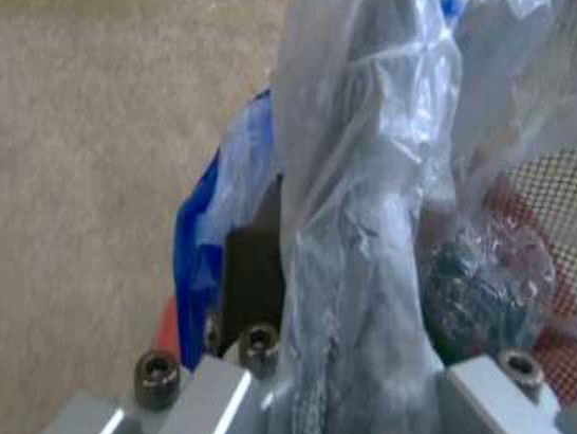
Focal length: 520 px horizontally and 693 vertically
[request] Depth check: is the spot at pixel column 97, row 330 in front of the spot at pixel column 130, row 120 from the camera's point of view?
[reply] yes
[request] State how much farther from the camera the spot at pixel column 62, row 160 is than the spot at pixel column 24, row 286. (in centimeters)
[reply] Just about 6.8 centimetres.
[request] Compute the depth of the spot at pixel column 103, row 367 in camera coordinates. (in centimeters)
[reply] Close to 44.0 centimetres.
